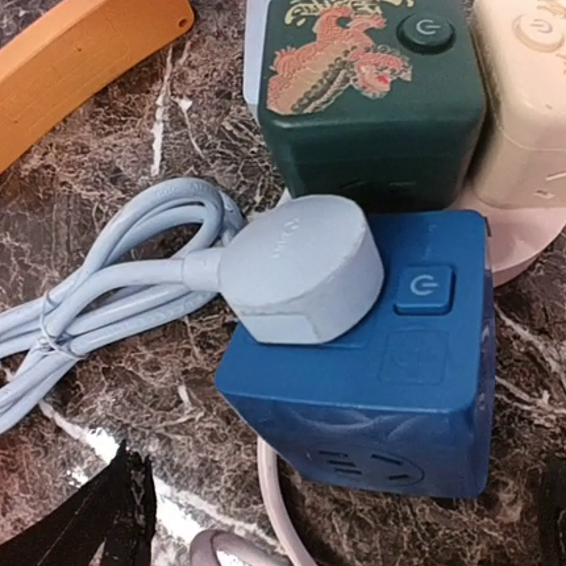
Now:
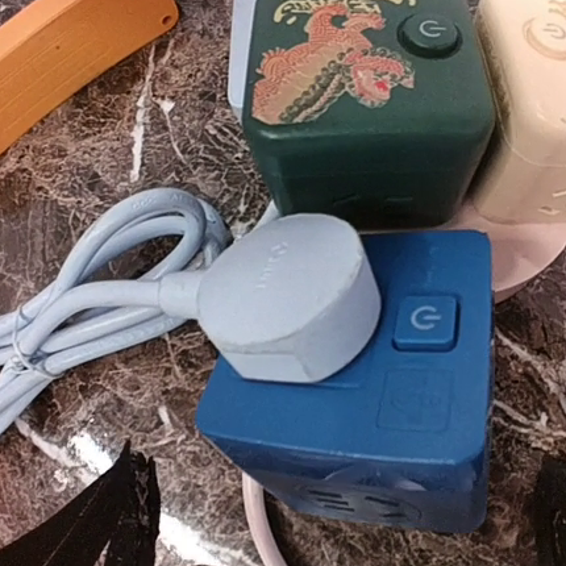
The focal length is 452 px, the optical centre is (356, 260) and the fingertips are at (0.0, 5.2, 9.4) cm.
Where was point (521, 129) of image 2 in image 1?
[511, 116]
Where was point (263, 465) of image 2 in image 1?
[278, 423]
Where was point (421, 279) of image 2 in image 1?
[421, 252]
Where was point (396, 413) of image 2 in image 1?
[397, 369]
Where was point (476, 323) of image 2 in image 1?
[470, 290]
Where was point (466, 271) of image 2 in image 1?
[461, 245]
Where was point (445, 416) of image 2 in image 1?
[440, 371]
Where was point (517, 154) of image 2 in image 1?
[509, 140]
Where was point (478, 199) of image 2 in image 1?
[477, 184]
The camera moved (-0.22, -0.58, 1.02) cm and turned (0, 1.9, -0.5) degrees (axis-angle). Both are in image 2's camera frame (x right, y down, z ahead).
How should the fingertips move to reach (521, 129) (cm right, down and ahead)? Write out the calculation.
In image 1: (511, 116)
Lens distortion: large, but it mostly cancels out here
Corrected for the turn = (511, 116) rotated by (0, -1.9, 0.5) degrees = (496, 119)
Shift in x = 496 − 521 = -25 px
Pixels from centre = 496 − 356 = 140 px
Depth = (focal length × move right − pixels from centre × move ahead) ÷ shift = (452 × (-0.22) − 140 × 1.02) ÷ (-25) = (-99.44 − 142.8) ÷ (-25) = -242.24 ÷ (-25) = 9.7 cm
Right of the camera ≈ 3.8 cm
Down from the camera ≈ -3.0 cm
From the fingertips = (right, down, depth) − fingertips = (3.8, -3.0, 9.7) − (0.0, 5.2, 9.4) = (3.8, -8.2, 0.3) cm
Between the fingers? no
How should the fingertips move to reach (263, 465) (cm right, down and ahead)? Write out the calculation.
In image 1: (278, 423)
Lens distortion: too large to triangulate
Estimated depth ≈ 8.7 cm
Right of the camera ≈ -1.9 cm
Down from the camera ≈ 4.3 cm
From the fingertips = (right, down, depth) − fingertips = (-1.9, 4.3, 8.7) − (0.0, 5.2, 9.4) = (-1.9, -0.9, -0.7) cm
Between the fingers? maybe
